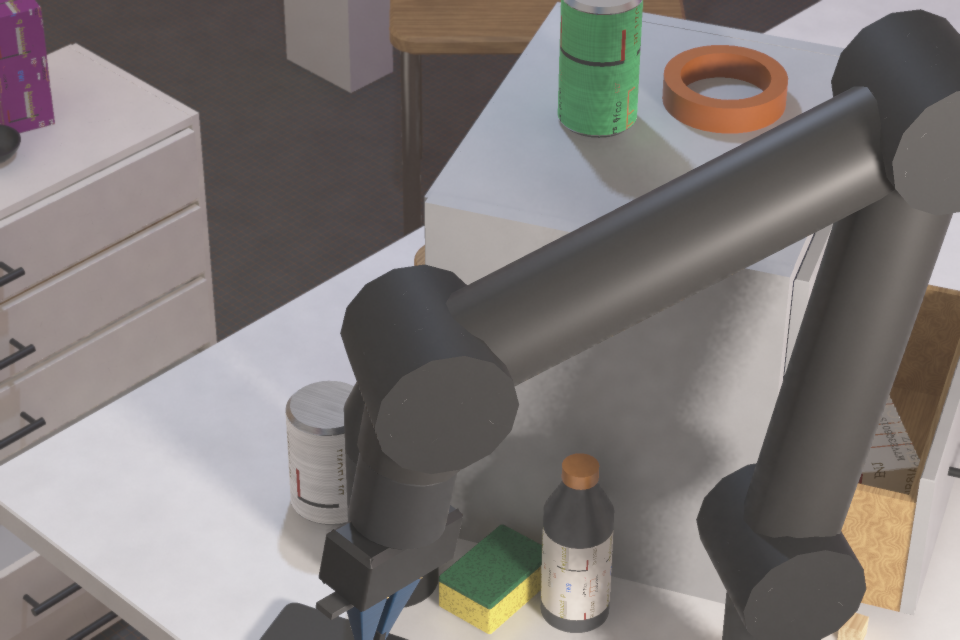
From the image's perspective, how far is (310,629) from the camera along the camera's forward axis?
76.13 inches

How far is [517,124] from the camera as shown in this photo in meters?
1.93

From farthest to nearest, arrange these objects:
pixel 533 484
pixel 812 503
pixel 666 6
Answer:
1. pixel 666 6
2. pixel 533 484
3. pixel 812 503

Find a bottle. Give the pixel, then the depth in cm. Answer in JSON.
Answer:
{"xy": [577, 549], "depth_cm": 188.7}

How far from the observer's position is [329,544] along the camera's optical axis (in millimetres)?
1589

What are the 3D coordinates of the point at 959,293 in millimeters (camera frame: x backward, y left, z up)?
(-2102, -433, 24)

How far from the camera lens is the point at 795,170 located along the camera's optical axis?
1490 mm

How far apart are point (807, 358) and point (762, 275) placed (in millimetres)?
165

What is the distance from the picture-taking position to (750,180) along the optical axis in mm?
1494

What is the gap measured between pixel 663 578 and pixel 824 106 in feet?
1.94

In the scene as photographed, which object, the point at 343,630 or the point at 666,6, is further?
the point at 666,6

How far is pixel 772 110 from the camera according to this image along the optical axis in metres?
1.93

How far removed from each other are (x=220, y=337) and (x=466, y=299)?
6.897 ft

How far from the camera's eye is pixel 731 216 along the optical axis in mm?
1492

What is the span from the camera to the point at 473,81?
13.748 ft

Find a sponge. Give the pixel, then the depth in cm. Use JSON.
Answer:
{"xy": [492, 579], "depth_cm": 194.4}

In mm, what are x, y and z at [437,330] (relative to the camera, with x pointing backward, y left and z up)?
(-1489, 27, -7)

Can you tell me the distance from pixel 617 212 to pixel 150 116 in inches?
60.88
